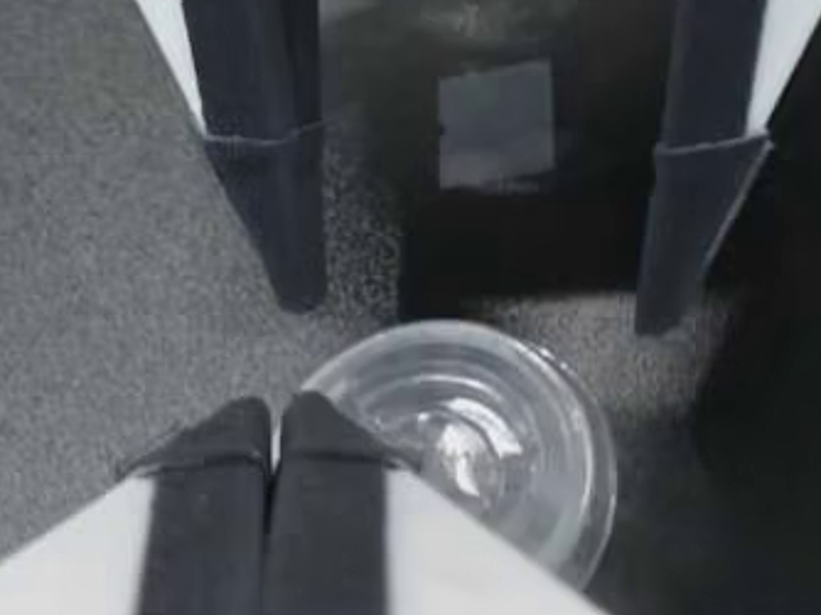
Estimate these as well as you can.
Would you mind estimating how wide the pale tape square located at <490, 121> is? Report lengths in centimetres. 1.9
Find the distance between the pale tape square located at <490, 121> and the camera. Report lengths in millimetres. 255
